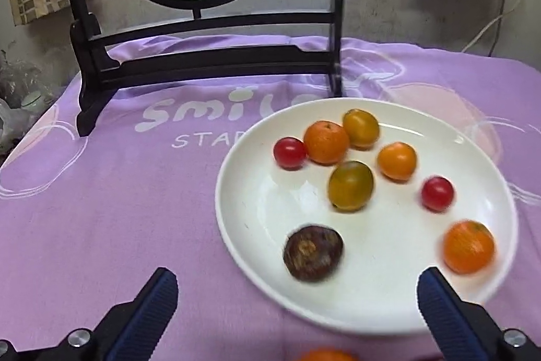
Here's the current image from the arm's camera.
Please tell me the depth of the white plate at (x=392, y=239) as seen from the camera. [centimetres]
I'd estimate 24.9 centimetres.
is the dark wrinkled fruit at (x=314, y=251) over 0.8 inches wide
Yep
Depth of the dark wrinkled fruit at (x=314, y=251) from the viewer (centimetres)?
That's 21.4 centimetres.
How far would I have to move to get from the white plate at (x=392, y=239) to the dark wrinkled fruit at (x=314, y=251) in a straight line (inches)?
~2.9 inches
